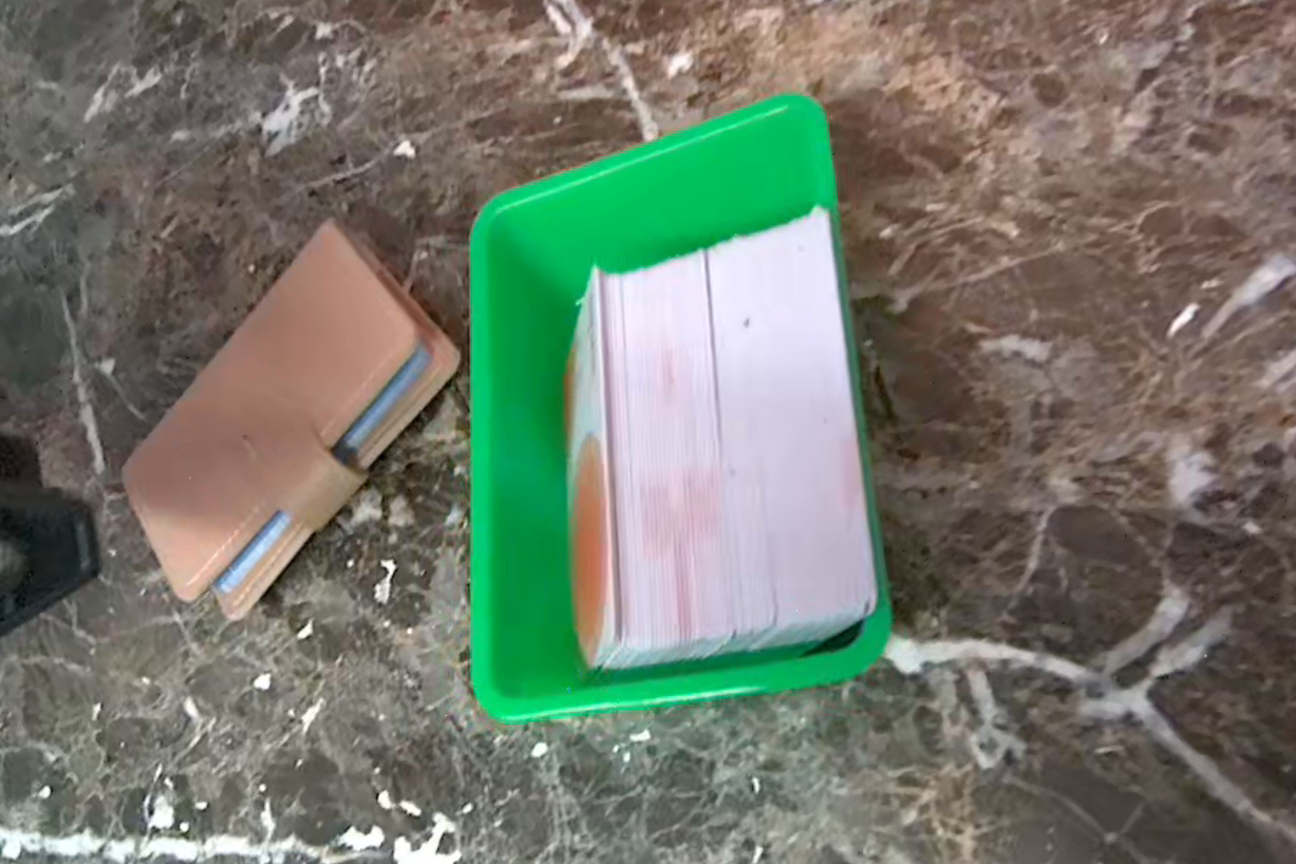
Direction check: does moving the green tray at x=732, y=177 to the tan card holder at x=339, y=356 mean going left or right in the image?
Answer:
left
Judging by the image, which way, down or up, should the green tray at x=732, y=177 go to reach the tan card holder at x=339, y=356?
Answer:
down
